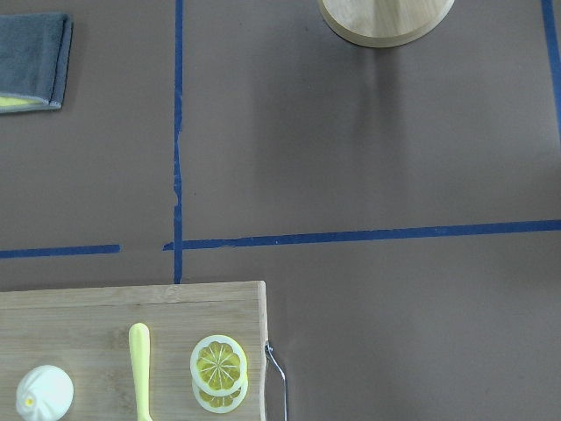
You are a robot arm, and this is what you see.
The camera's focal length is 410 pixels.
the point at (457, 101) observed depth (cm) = 41.5
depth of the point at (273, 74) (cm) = 45.9
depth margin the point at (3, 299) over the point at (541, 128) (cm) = 7.6
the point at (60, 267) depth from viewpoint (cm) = 48.1
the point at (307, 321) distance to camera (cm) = 41.6
